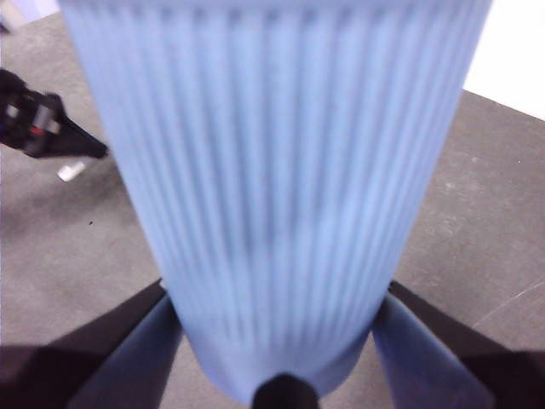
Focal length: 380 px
depth to the surface at (171, 112): 5.3 cm.
distance camera to the table at (476, 246): 49.8 cm.
measured depth of the surface at (214, 302): 7.9 cm.
the surface at (398, 191) camera distance: 6.6 cm.
more distant of the surface at (54, 20) / the surface at (156, 234): The surface at (54, 20).
range to the surface at (447, 212): 53.3 cm.
range the surface at (344, 308) to the table at (476, 246): 48.2 cm.
